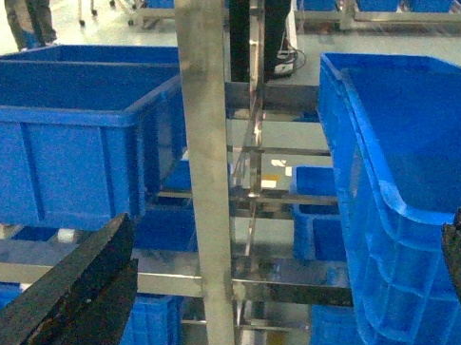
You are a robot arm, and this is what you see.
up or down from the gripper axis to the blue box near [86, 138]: Down.
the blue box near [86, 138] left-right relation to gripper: Left.
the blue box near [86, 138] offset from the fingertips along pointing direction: 322 millimeters.
